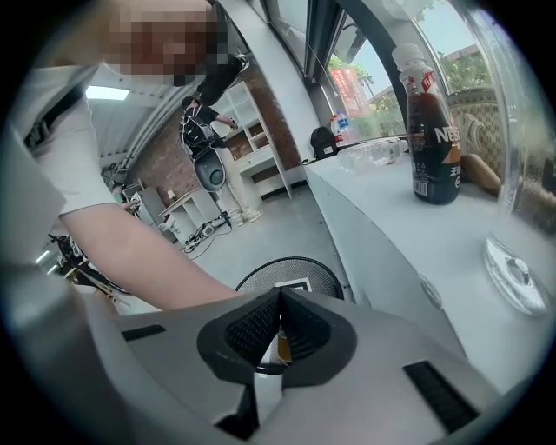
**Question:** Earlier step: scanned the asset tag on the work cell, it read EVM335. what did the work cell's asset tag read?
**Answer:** EVM335

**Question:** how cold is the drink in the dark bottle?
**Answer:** Can't tell its temperature from a photo.

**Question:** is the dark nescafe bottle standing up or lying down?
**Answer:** The dark bottle is standing upright on the white ledge.

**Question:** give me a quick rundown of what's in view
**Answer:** A gripper's grey body and dark jaws fill the bottom of a fisheye view, with a round black mesh item just beyond them. On the right, a white ledge by the windows holds a dark bottle and some clear plastic items. A person in a light short-sleeved top leans in on the left, and behind is a room with a brick wall, white shelving and some robot-like equipment.

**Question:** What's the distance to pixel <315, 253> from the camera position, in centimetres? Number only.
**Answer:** 68.8

